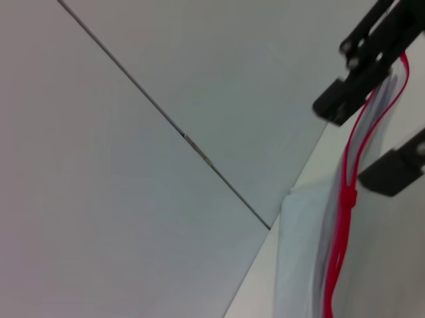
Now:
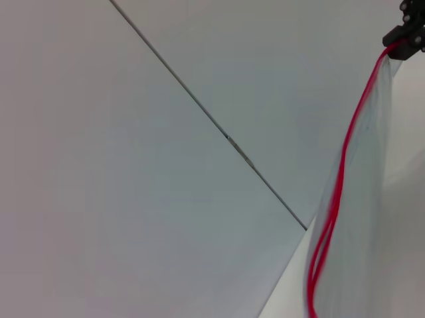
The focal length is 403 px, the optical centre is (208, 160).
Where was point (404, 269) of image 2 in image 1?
[366, 270]
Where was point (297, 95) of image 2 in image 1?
[258, 90]
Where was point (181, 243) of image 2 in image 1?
[135, 251]
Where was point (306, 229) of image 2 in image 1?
[269, 229]
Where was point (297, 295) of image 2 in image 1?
[260, 299]
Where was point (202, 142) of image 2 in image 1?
[156, 142]
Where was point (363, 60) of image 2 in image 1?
[325, 53]
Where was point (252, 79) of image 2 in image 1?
[209, 73]
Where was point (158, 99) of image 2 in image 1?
[105, 97]
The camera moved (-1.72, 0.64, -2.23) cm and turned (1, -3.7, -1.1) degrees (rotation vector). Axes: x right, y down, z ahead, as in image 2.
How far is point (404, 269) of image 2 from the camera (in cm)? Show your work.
Same point in image 1: (366, 270)
Lens distortion: small
Corrected for the turn = (366, 270) rotated by (-1, 3.7, 1.1) degrees = (395, 284)
Shift in y = 284 - 269 = 15 px
Pixels from centre = 284 - 160 = 124 px
Depth = (focal length * move down - pixels from centre * move ahead) / shift = (403 * 0.64 - 124 * (-2.23)) / 15 = (257.92 - (-276.52)) / 15 = 534.44 / 15 = 35.6 cm
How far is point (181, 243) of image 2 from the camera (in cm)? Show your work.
Same point in image 1: (135, 251)
Lens distortion: small
Corrected for the turn = (135, 251) rotated by (-1, 3.7, 1.1) degrees = (160, 256)
Shift in x = 160 - 181 = -21 px
Pixels from centre = 160 - 208 = -48 px
Depth = (focal length * move right - pixels from centre * move ahead) / shift = (403 * (-1.72) - (-48) * (-2.23)) / (-21) = (-693.16 - 107.04) / (-21) = -800.2 / (-21) = 38.1 cm
